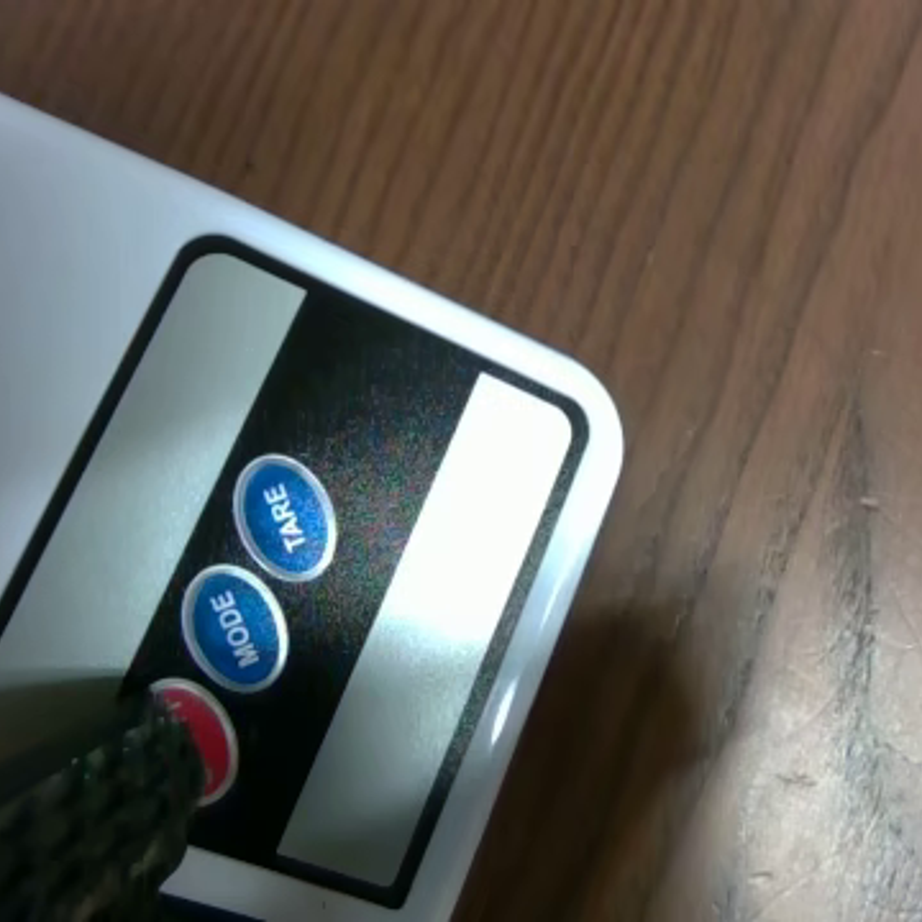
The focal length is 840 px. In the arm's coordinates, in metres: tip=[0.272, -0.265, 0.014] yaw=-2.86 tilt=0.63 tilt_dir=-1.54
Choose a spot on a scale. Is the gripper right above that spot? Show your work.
Scale: at (172, 464)
Where the gripper would land: (537, 719)
Offset right in the image ~ -0.047 m
Offset up in the image ~ 0.032 m
Image right, in the arm's axes = (cos(yaw), sin(yaw)) = (cos(-2.86), sin(-2.86)) = (-0.961, -0.278)
Image up, in the arm's axes = (-sin(yaw), cos(yaw)) = (0.278, -0.961)
Move = offset right * image right + offset up * image up = -0.047 * (-0.961, -0.278) + 0.032 * (0.278, -0.961) = (0.054, -0.018) m
Goal = tip + move = (0.272, -0.265) + (0.054, -0.018) = (0.326, -0.283) m
Length of the move = sqrt(0.054**2 + (-0.018)**2) = 0.057 m
Lined up (within 0.02 m)? 0.057 >= 0.02, so no
